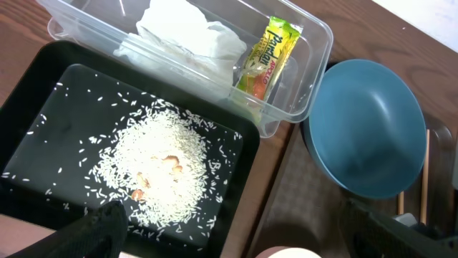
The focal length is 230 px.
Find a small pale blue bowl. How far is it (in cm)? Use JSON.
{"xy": [365, 128], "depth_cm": 38.1}
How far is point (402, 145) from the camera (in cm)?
36.6
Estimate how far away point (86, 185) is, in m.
0.273
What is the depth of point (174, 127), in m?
0.310
